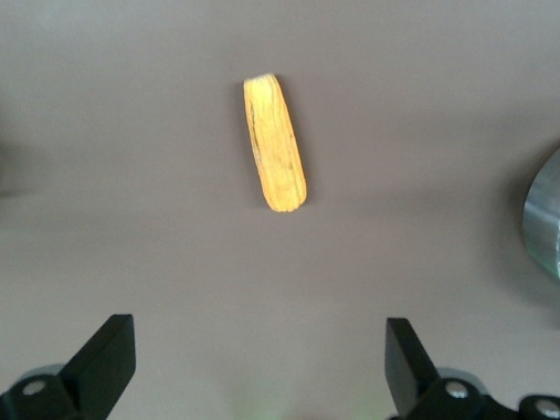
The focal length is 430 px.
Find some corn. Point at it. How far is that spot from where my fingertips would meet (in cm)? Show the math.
Where the fingertips would meet: pixel (264, 327), depth ≈ 16.4 cm
Corn: pixel (275, 143), depth ≈ 46.1 cm
Forward = object depth − fingertip depth = 46.1 − 16.4 = 29.7 cm
Right of the fingertips ≈ -0.7 cm
Down from the fingertips ≈ -9.1 cm
Distance = √(forward² + right² + down²) = √(29.7² + (-0.7)² + (-9.1)²) = 31.1 cm
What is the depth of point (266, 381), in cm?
61.4
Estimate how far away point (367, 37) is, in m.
0.47
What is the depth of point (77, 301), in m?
0.58
